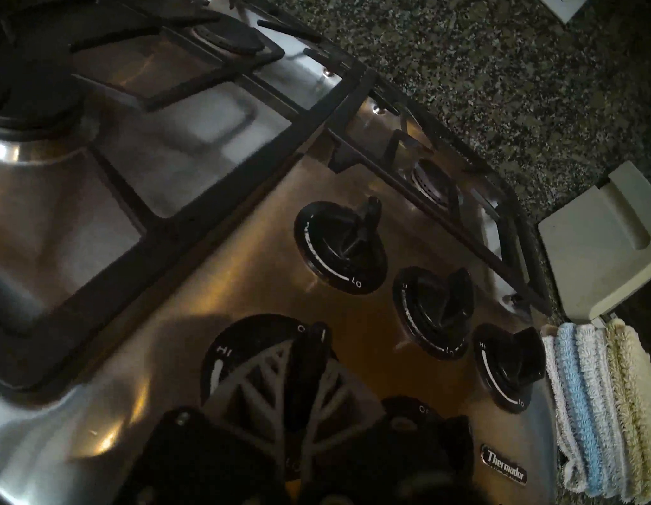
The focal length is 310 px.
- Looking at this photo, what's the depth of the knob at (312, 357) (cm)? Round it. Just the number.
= 11
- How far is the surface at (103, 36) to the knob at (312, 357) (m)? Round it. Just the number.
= 0.24
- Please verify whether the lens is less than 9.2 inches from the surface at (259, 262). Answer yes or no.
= yes
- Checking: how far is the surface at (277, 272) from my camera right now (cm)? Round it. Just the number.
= 16
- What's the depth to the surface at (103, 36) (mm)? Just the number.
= 170
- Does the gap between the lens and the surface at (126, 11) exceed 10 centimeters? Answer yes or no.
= yes
